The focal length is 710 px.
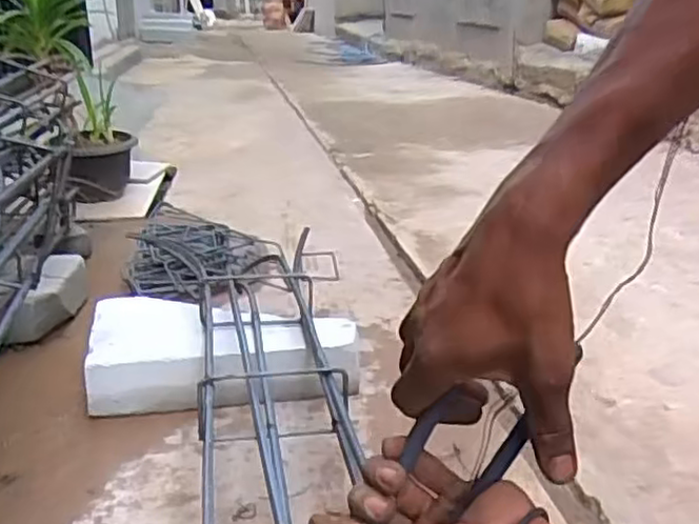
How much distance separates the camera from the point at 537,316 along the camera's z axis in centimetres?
33.6

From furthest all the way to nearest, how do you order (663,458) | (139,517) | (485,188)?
(485,188), (663,458), (139,517)

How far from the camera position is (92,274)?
1.567 m

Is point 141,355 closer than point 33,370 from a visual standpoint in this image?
Yes

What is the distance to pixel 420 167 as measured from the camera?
7.670 ft

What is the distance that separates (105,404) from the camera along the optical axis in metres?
0.884

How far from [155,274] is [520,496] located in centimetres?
103.1

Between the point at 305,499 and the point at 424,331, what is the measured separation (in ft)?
1.436

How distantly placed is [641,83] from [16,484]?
735 mm

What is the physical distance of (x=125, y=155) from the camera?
6.035ft

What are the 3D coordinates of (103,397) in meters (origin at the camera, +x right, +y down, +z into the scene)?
(-0.304, 0.167, 0.879)

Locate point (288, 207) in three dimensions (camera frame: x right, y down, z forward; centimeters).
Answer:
(-15.9, -14.3, 187.5)

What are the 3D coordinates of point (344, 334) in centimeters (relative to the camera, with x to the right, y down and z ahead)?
(-0.6, 9.7, 96.4)

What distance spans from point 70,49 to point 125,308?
1.068m

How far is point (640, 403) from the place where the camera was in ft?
3.077

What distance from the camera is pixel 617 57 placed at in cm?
32.7

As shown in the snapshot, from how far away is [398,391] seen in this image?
1.291 feet

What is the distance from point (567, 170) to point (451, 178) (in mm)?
1903

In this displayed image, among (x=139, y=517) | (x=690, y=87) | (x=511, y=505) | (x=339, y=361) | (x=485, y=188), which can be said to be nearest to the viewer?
(x=690, y=87)

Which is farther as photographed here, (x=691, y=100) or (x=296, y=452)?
(x=296, y=452)

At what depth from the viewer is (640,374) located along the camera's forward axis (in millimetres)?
1011

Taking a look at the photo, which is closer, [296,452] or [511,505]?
[511,505]

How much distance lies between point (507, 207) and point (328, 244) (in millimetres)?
1178
